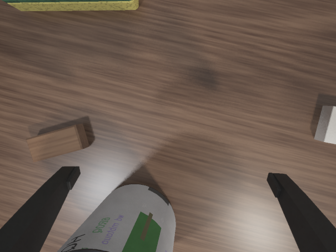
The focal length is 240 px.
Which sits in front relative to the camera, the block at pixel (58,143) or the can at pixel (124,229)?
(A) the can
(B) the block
(A) the can
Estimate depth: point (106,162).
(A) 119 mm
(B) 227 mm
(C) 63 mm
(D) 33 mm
(B) 227 mm
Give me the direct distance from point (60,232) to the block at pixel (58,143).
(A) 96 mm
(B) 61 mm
(A) 96 mm
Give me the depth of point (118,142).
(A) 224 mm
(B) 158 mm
(A) 224 mm
